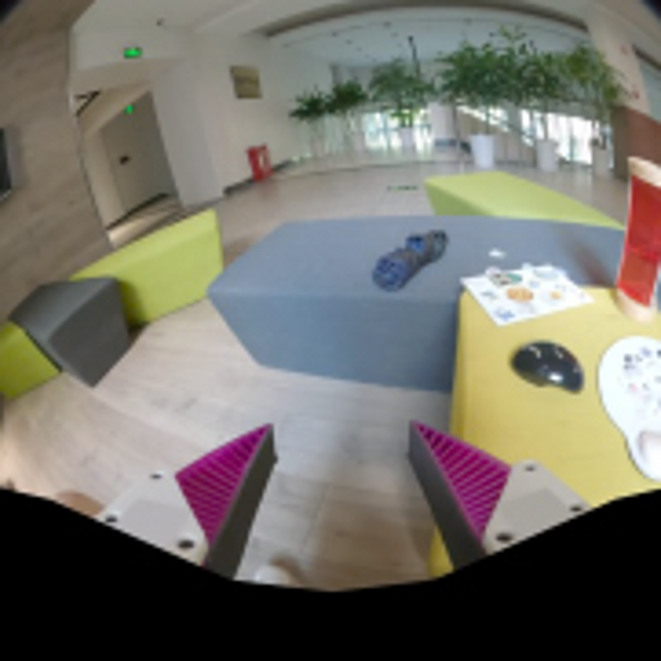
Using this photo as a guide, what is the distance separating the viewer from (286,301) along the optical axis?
76.0 cm

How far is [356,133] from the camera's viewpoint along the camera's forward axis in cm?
532.0

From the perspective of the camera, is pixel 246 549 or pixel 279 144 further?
pixel 279 144

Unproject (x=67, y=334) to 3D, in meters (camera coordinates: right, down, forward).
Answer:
(-1.102, 0.047, 0.991)

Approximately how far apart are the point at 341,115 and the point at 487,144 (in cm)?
337.0

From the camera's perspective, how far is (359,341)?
0.789 m

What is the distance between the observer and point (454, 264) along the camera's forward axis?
2.201 ft

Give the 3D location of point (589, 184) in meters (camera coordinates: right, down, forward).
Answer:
(3.021, -1.598, 2.435)

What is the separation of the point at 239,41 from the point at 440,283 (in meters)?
6.079

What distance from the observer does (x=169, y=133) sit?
3.801m

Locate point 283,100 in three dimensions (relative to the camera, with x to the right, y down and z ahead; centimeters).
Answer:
(-95.9, -450.2, 505.9)

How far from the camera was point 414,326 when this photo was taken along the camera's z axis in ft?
2.231

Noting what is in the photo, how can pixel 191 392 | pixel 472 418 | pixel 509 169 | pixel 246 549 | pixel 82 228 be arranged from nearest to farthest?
pixel 472 418 → pixel 246 549 → pixel 191 392 → pixel 82 228 → pixel 509 169

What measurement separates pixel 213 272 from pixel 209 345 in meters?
0.458

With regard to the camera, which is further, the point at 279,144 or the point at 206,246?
the point at 279,144

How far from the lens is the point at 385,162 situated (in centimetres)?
414.1

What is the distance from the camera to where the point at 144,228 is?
12.885 ft

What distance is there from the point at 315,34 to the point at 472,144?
14.389 ft

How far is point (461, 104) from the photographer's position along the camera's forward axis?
3.048 m

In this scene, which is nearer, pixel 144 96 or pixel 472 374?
pixel 472 374

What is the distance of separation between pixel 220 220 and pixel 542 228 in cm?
302.7

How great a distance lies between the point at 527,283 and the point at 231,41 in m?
6.069

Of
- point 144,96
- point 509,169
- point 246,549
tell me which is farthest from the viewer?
point 144,96
